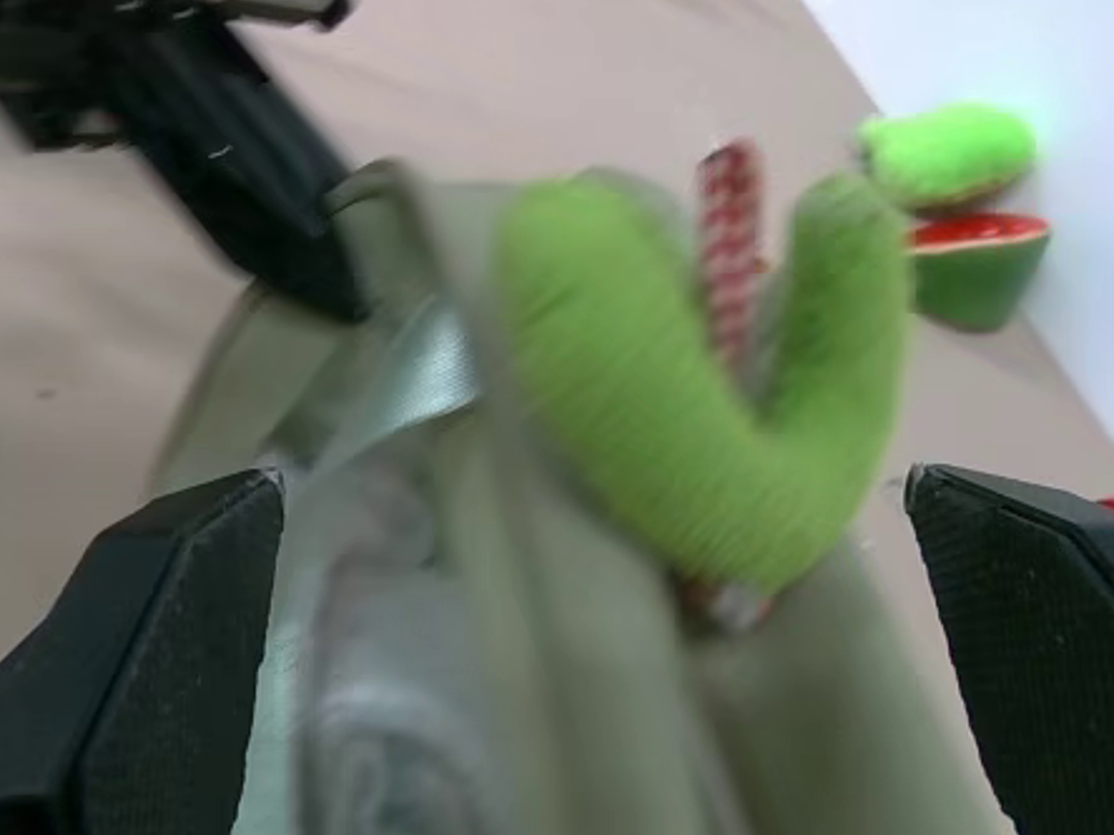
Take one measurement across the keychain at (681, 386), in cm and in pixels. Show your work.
True size ~ 5.3 cm
Opposite edges: (524, 388), (900, 385)
Size in the image = sqrt((900 - 524)**2 + (388 - 385)**2) = 376 px
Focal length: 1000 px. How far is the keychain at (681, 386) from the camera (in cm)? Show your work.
Distance from the camera = focal length * true size / size in the image = 1000 * 5.3 / 376 = 14.1 cm
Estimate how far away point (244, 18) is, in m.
0.206
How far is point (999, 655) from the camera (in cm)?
8.7
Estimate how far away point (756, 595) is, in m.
0.132
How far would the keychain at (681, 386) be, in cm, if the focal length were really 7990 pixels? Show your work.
Distance from the camera = focal length * true size / size in the image = 7990 * 5.3 / 376 = 112.6 cm
